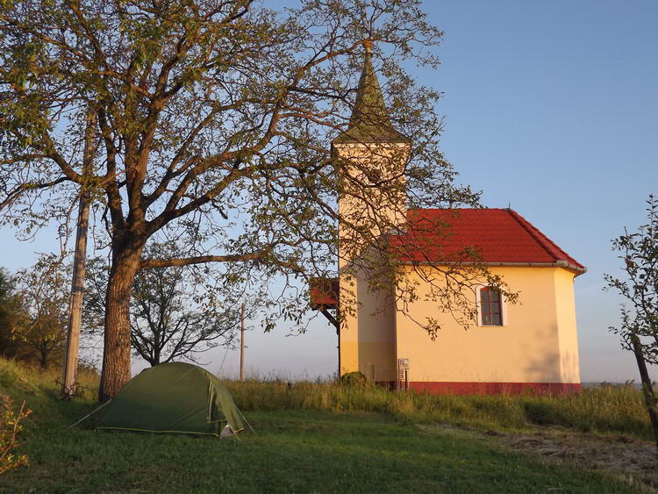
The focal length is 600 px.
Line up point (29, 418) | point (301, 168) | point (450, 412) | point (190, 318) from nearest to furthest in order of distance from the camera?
1. point (29, 418)
2. point (301, 168)
3. point (450, 412)
4. point (190, 318)

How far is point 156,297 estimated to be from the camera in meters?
24.6

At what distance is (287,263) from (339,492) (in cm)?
597

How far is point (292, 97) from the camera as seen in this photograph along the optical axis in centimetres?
1380

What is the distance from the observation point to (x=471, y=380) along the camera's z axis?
20797 mm

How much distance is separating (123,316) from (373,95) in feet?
24.9

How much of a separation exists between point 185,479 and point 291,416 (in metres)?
7.70

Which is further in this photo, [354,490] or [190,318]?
[190,318]

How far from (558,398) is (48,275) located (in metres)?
14.7

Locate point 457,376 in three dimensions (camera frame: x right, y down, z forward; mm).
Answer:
(4431, 4476, 20844)

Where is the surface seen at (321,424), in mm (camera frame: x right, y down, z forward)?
(-174, 4126, 14078)

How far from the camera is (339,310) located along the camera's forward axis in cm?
1318

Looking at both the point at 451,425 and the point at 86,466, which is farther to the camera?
the point at 451,425

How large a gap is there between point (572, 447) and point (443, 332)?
10011 millimetres

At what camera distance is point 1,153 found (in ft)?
38.6

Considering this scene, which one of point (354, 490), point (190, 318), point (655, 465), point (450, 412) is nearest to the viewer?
point (354, 490)

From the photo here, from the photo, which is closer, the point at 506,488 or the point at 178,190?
the point at 506,488

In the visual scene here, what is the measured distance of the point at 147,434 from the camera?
11344 mm

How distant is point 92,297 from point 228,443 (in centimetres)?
1534

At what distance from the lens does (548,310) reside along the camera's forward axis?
2114 cm

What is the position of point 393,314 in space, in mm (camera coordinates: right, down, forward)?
(2403, 2517, 22531)

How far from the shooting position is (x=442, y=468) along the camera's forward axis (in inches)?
362

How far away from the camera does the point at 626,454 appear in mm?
10680
